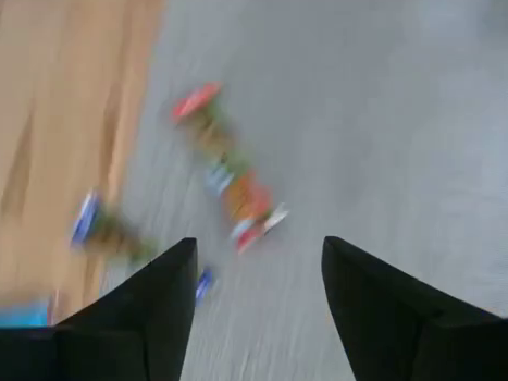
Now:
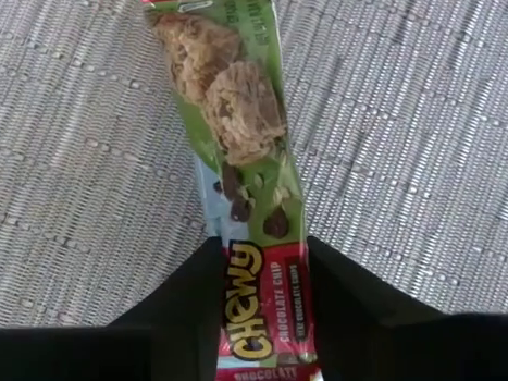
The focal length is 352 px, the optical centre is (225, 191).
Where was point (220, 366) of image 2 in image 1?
[231, 232]
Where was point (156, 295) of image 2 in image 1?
on the gripper
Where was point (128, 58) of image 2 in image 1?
[189, 140]
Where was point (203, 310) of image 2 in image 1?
on the gripper
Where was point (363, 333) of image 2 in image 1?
on the gripper
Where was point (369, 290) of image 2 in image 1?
on the gripper
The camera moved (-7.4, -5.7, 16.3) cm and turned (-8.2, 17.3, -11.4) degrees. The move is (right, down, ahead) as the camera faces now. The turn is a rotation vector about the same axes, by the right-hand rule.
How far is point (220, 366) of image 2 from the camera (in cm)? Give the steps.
In image 1: (231, 232)
Lens distortion: small
Corrected for the turn = (231, 232) rotated by (8.2, -17.3, 11.4) degrees = (119, 172)
Disparity in y = 172 − 366 = -194 px
Pixels from centre = 172 − 191 = -19 px
Depth = (focal length × move down − pixels from centre × move ahead) / disparity = (352 × (-5.7) − (-19) × 16.3) / (-194) = (-2006.4 − (-309.7)) / (-194) = -1696.7 / (-194) = 8.7 cm
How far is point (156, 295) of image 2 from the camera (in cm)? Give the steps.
In image 1: it moves with the camera, so can't triangulate
Estimated depth ≈ 6.8 cm
